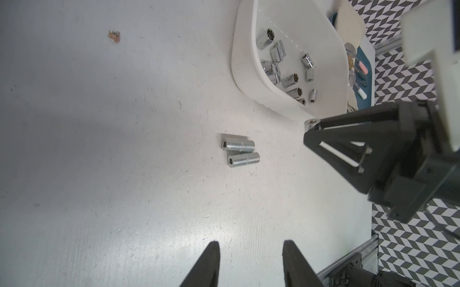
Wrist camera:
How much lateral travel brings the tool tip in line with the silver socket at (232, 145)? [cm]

Left by 1.1 centimetres

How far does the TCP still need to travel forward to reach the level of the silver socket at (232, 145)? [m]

0.138 metres

